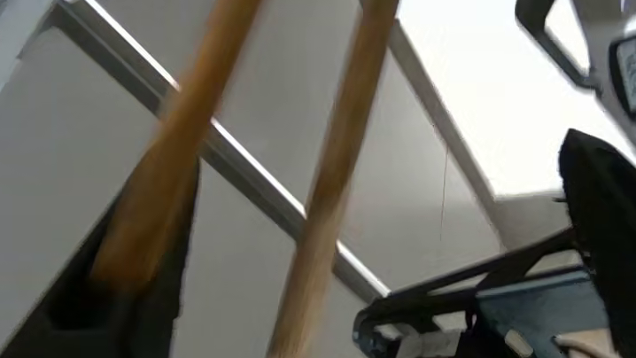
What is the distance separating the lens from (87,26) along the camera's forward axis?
38.8cm

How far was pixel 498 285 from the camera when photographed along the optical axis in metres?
0.321

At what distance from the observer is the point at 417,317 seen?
368 mm

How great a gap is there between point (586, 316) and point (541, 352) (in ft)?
0.154

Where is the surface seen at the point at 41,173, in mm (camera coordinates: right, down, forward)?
(-160, -3, 336)

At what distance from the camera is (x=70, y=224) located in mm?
344

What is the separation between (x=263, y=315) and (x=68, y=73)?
233 mm

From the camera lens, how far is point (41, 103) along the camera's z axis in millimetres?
348

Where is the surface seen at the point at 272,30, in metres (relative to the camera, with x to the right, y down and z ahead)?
(-0.046, -0.148, 0.579)

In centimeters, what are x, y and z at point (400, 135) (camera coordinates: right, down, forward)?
(11.6, -6.2, 81.2)

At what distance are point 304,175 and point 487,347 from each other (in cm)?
27.0

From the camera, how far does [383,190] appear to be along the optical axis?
2.352 feet

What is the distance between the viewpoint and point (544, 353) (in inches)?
13.25

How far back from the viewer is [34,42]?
1.169ft

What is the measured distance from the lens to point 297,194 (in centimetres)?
54.4
